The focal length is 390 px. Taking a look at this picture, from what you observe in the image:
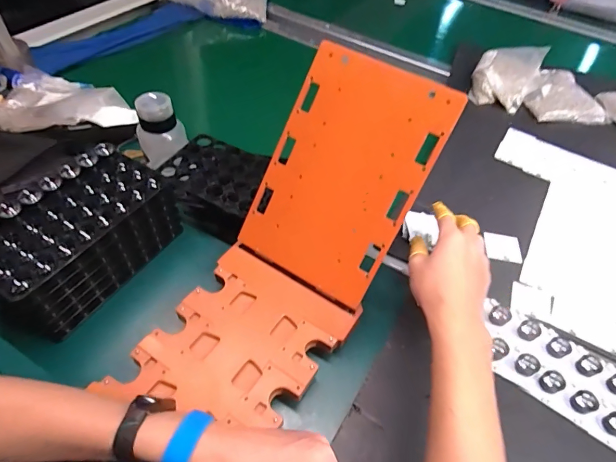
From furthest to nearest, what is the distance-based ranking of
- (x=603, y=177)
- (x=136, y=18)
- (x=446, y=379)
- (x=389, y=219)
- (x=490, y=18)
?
1. (x=490, y=18)
2. (x=136, y=18)
3. (x=603, y=177)
4. (x=389, y=219)
5. (x=446, y=379)

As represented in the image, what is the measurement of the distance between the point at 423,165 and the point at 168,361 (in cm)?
31.1

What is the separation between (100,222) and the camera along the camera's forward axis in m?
0.410

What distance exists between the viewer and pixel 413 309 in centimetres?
45.8

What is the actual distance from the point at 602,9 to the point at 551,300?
0.994m

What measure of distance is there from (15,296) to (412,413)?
39.0cm

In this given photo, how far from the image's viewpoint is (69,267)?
0.381m

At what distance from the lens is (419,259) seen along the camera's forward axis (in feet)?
1.318

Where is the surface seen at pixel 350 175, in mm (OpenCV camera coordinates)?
(44, -56, 407)

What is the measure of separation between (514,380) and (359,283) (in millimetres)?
197

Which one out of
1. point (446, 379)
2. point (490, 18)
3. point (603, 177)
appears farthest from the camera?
point (490, 18)

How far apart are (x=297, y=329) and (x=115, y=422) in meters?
0.182

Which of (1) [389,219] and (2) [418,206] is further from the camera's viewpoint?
(2) [418,206]

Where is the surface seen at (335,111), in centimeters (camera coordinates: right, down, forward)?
(2.9, -12.2, 41.5)

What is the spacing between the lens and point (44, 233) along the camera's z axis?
1.304 ft

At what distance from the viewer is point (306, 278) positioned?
1.411 ft

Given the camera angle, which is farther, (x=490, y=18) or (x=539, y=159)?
(x=490, y=18)

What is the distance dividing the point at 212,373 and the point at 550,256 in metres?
0.459

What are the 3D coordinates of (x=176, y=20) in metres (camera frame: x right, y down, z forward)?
(-0.283, -0.452, 0.887)

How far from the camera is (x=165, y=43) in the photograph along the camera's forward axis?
862mm

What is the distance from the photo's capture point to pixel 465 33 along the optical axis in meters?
1.124

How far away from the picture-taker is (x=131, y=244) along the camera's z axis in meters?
0.454

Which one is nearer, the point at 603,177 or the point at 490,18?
the point at 603,177
